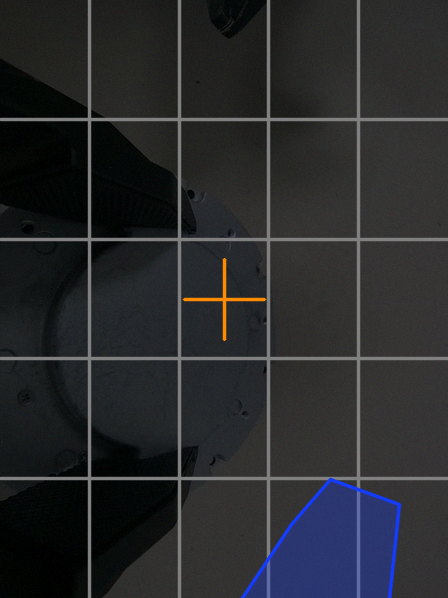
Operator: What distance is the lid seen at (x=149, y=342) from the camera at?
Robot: About 0.090 m.
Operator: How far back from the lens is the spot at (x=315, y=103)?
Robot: About 0.169 m.
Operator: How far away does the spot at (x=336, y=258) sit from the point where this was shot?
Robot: About 0.174 m.
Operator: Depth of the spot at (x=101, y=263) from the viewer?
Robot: About 0.086 m.
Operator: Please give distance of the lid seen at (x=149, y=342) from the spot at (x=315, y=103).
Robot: About 0.141 m.
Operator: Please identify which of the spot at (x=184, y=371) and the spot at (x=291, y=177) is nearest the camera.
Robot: The spot at (x=184, y=371).
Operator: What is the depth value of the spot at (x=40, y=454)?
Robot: About 0.079 m.
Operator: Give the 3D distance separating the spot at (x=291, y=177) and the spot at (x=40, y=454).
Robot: About 0.140 m.
